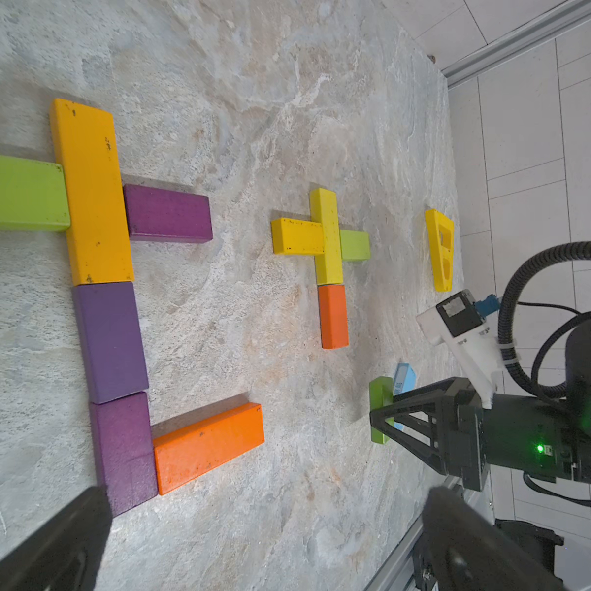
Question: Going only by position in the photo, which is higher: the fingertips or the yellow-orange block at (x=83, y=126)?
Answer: the yellow-orange block at (x=83, y=126)

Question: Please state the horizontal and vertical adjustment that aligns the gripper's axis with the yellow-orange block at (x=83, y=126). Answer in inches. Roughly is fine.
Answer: 4 in to the left, then 4 in up

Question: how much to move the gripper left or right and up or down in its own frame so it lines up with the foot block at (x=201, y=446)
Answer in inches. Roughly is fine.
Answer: 2 in to the left, then 3 in down

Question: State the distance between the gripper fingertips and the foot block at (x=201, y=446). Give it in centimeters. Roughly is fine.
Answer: 13 cm

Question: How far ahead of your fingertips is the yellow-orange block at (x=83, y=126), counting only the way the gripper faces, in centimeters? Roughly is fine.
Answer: 14 cm

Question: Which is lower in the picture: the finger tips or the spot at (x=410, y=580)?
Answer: the spot at (x=410, y=580)

